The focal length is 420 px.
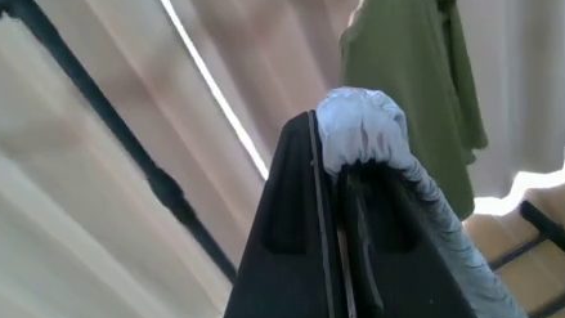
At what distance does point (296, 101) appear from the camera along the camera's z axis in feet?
2.64

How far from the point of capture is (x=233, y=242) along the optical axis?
99.1 centimetres

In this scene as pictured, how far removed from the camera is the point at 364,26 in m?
0.40

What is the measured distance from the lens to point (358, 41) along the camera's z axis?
1.294 ft

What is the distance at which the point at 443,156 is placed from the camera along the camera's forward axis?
668mm

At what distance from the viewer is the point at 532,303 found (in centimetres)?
104.1
